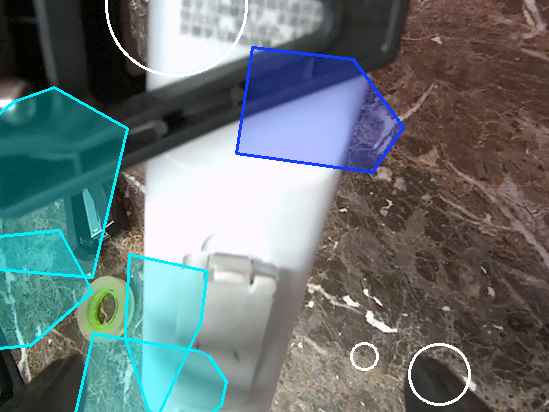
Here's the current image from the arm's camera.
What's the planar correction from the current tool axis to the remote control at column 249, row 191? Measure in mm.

right by 3 millimetres, then up by 43 millimetres

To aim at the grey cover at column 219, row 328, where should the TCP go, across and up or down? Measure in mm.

left by 5 millimetres, then up by 2 millimetres

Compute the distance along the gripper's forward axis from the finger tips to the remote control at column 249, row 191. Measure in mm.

~15 millimetres

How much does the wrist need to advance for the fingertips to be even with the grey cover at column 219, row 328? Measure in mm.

~14 millimetres

